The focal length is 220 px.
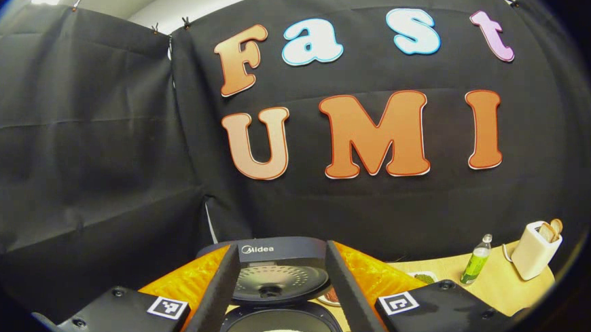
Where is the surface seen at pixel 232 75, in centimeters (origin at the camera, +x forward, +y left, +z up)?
(84.6, 27.0, 45.4)

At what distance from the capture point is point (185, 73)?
0.943 metres

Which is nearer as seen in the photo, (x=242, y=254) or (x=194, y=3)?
(x=242, y=254)

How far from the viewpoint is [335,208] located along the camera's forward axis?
29.99 inches

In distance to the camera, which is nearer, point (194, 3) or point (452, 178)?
point (452, 178)

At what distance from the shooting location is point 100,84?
0.524m

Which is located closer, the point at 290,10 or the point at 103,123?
the point at 103,123

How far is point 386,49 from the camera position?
59.3cm

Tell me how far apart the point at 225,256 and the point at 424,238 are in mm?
738

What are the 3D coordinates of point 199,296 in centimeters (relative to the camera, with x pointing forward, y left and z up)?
(8.3, 4.6, -7.6)

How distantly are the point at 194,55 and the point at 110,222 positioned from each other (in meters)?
0.998

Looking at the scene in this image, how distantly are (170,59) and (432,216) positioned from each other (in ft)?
4.943

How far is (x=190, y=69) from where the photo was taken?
3.081 ft

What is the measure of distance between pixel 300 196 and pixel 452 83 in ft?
2.337

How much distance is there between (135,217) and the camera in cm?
62.9

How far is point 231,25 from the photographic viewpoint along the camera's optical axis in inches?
32.17

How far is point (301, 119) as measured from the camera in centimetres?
74.7
